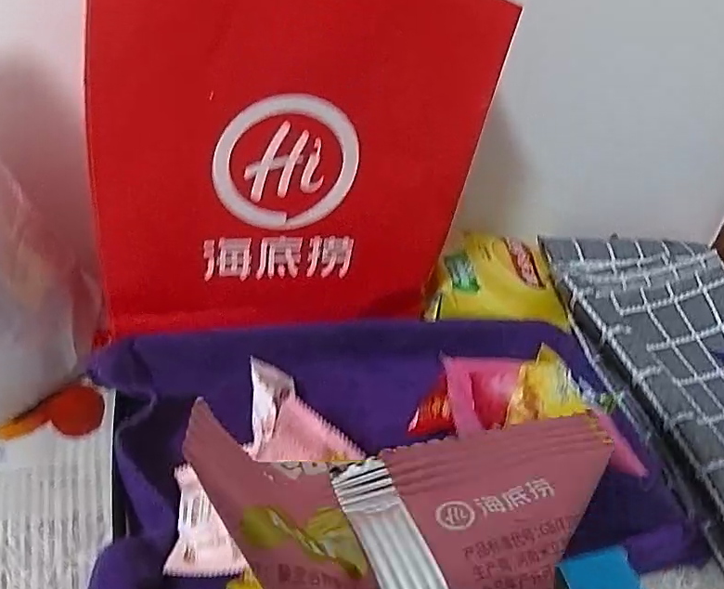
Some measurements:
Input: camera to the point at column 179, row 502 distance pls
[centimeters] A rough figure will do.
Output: 29
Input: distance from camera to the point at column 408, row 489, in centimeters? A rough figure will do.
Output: 8
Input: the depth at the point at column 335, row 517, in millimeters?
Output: 76
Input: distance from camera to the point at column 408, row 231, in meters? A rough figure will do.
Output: 0.37
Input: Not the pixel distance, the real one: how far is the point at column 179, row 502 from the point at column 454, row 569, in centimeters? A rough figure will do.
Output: 26
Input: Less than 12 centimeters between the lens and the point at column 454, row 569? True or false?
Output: True.
